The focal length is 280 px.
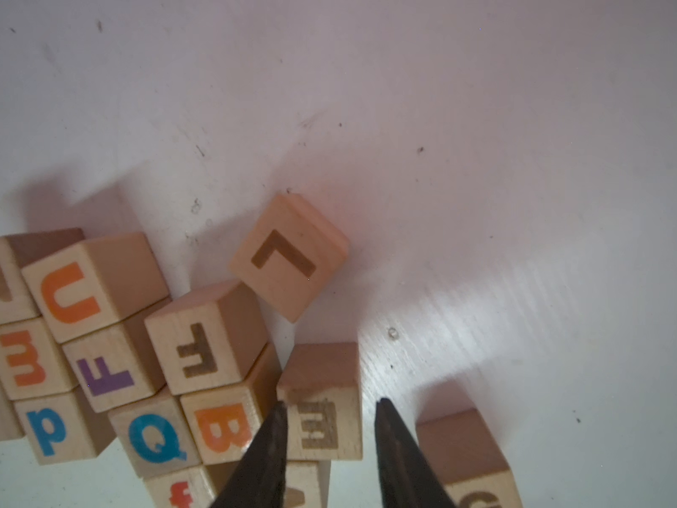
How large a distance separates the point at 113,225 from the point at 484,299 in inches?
6.52

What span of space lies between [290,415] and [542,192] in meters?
0.124

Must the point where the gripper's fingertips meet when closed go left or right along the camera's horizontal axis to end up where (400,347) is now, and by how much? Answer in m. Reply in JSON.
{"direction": "right", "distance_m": 0.027}

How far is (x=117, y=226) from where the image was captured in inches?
5.01

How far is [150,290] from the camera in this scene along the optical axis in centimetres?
12.1

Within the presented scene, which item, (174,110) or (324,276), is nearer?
(324,276)

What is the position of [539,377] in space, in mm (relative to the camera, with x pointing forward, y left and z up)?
(125, -88, -50)

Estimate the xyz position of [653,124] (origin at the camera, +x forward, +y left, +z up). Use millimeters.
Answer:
(104, -114, 44)

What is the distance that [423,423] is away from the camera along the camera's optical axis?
0.132 metres

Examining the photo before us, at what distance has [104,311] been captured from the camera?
103 millimetres

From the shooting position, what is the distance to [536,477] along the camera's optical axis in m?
0.134

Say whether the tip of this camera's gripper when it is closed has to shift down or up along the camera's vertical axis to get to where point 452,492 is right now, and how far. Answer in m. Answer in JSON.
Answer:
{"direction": "down", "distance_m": 0.032}

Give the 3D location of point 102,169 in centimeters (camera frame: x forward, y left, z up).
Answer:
(12.4, 10.3, 3.5)

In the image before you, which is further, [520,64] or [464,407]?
[464,407]

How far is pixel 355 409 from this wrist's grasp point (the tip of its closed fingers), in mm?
9

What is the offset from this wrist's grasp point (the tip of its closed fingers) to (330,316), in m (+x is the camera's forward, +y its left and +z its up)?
(0.032, 0.004, 0.025)

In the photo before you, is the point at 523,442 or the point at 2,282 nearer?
the point at 2,282

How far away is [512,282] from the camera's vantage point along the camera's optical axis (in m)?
0.118

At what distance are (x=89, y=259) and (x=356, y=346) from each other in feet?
0.348

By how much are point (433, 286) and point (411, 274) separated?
0.036 feet

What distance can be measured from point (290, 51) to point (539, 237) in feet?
0.392

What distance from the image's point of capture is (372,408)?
0.440 feet

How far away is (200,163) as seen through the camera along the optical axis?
0.120 m

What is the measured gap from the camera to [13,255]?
0.104 meters

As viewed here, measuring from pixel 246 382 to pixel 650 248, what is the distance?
16.3 centimetres
